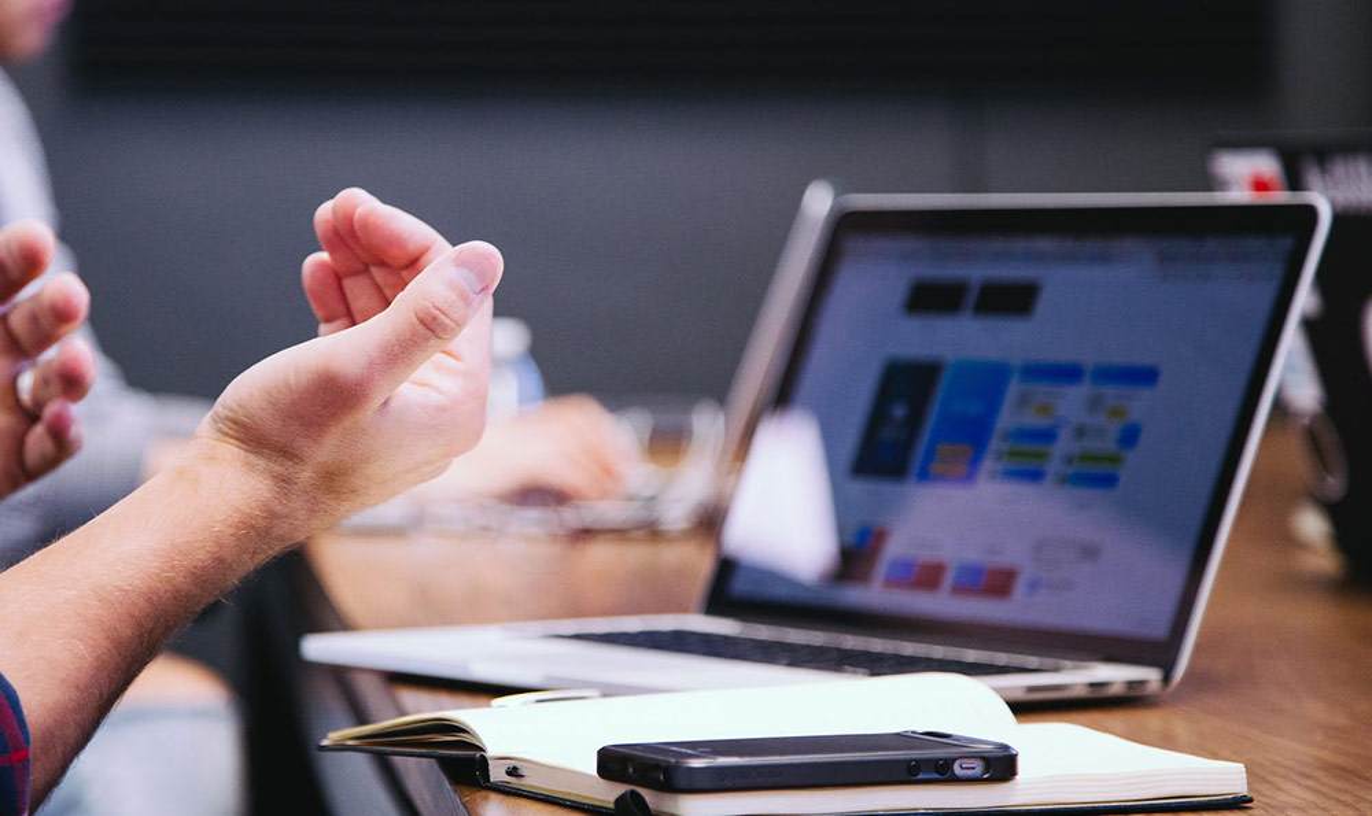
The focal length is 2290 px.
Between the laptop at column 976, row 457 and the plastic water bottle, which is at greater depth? plastic water bottle
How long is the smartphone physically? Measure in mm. 117
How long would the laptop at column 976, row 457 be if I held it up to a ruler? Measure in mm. 419
